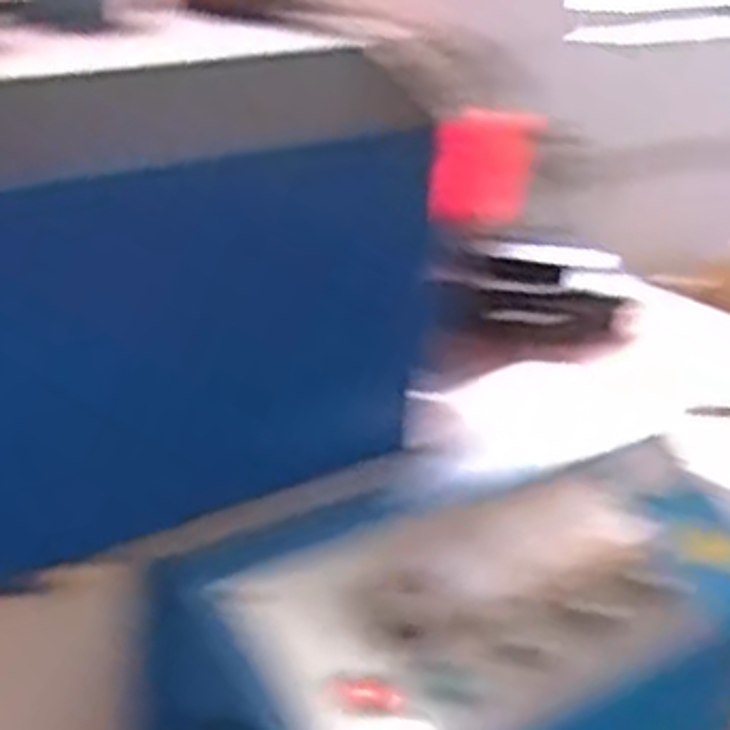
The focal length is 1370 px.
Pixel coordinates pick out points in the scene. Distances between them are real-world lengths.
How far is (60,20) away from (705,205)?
2.070 m

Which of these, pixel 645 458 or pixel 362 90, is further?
pixel 645 458

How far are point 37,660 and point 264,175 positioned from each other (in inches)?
14.25

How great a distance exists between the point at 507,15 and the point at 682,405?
2.930 ft

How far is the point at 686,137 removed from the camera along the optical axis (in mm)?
2702

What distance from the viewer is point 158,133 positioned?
0.932 m

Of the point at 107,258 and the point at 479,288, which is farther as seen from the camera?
the point at 479,288

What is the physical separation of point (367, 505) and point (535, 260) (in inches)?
37.03

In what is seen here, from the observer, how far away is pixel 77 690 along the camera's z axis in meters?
0.951

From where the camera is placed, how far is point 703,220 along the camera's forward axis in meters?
2.803

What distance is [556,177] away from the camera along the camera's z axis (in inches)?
101.68

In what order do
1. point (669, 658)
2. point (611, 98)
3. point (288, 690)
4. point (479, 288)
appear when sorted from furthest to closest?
point (611, 98) → point (479, 288) → point (669, 658) → point (288, 690)

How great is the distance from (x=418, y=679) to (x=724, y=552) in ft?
0.985

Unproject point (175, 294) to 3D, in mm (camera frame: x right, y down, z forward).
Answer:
(-124, -46, 894)

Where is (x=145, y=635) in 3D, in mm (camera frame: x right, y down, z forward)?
(-143, 178, 883)

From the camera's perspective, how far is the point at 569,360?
1805 millimetres

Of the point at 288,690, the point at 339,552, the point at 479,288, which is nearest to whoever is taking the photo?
the point at 288,690

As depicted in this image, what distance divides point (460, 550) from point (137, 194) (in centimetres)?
33.9

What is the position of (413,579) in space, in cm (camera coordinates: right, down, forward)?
(3.2, 14.5, 92.8)

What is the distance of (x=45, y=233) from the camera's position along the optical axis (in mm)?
809

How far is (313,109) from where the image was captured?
3.230ft

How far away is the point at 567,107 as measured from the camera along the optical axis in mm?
2504

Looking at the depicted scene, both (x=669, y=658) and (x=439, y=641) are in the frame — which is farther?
(x=669, y=658)
